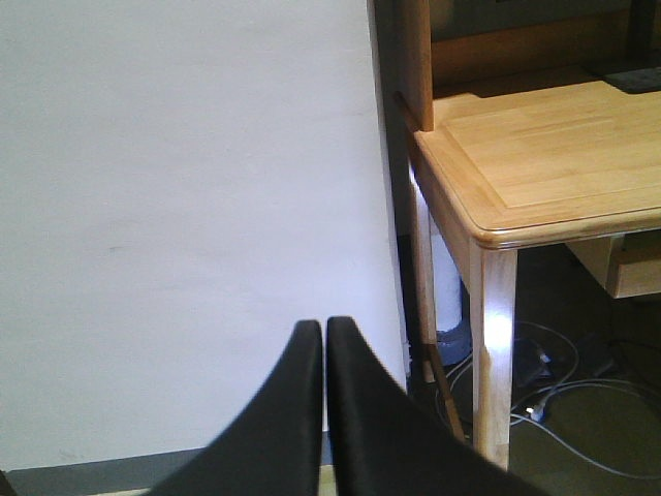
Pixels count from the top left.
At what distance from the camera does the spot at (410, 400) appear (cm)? about 8.3 cm
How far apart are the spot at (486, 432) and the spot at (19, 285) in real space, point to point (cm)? about 77.9 cm
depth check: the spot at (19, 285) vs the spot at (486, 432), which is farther the spot at (19, 285)
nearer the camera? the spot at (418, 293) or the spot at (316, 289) the spot at (316, 289)
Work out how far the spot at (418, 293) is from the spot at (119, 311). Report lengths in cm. about 64.4 cm
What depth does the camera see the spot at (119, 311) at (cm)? about 91.2 cm
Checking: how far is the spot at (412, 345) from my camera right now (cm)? about 125.9 cm
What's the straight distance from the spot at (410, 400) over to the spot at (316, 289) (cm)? about 82.3 cm
